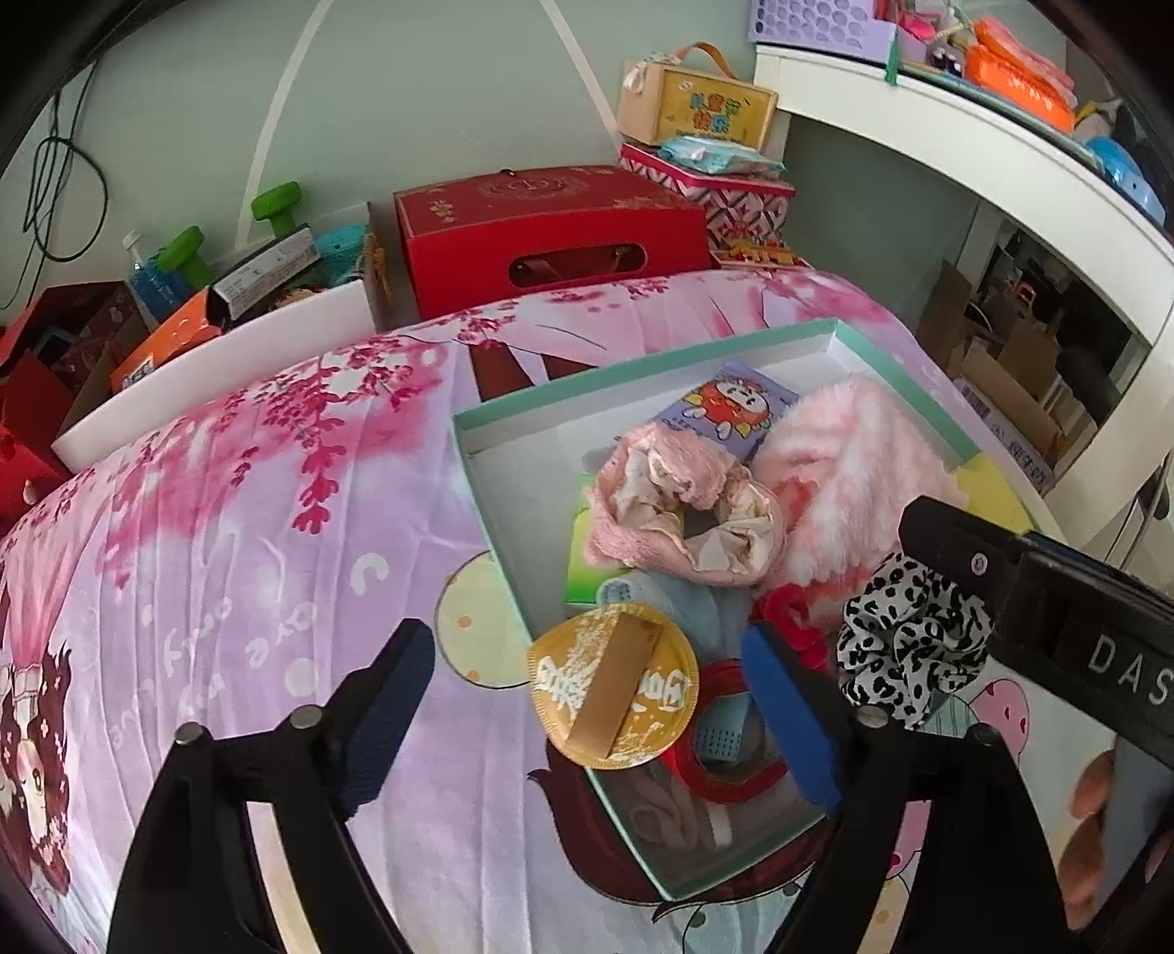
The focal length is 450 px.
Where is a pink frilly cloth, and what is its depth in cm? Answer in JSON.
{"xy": [662, 468], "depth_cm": 16.4}
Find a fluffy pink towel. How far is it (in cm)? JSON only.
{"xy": [845, 459], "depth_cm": 15.9}
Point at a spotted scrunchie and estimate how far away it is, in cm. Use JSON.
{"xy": [915, 634], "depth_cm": 11.9}
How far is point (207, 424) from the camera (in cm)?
25.5
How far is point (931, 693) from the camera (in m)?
0.103
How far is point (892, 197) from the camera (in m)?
0.750
